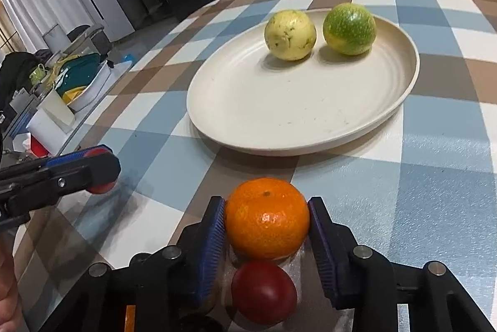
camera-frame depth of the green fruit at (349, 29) Maybe 0.190m.
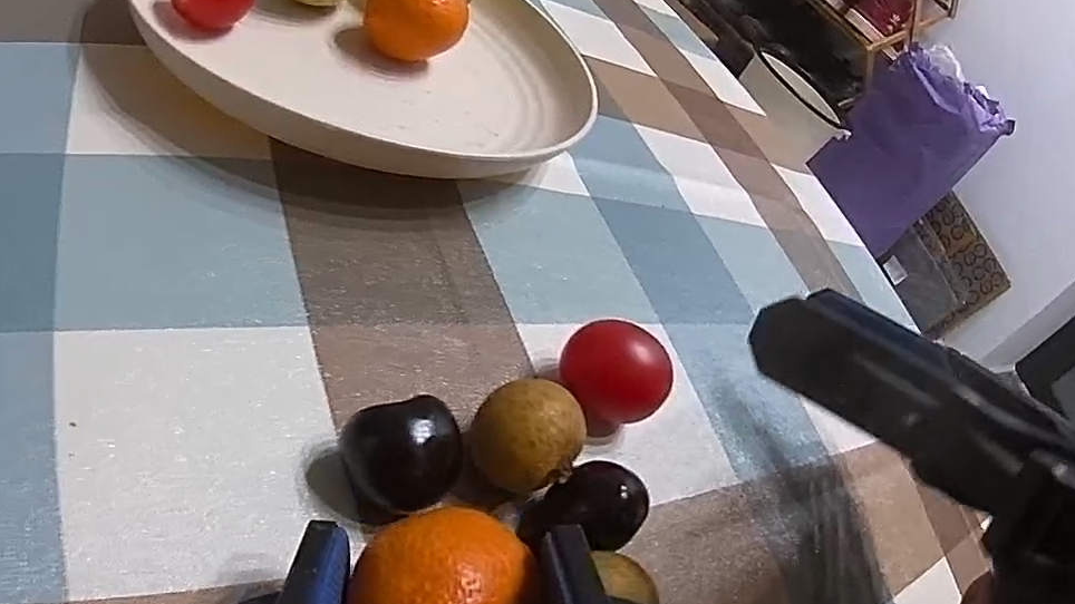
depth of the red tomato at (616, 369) Maybe 0.207m.
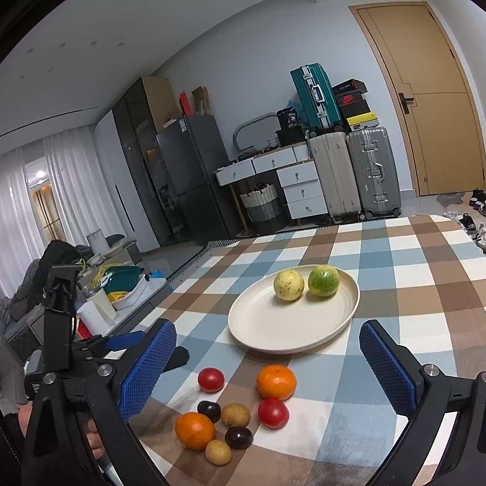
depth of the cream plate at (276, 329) Maybe 0.321m.
